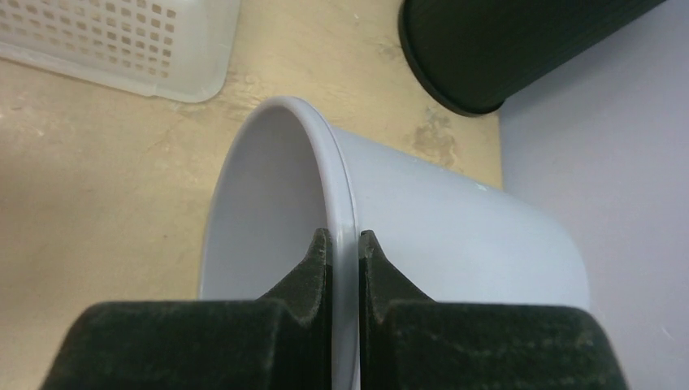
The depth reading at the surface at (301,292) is 0.083 m.
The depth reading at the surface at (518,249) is 0.188 m.
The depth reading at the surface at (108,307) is 0.035 m.
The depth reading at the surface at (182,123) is 0.348 m.
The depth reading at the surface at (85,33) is 0.286 m.
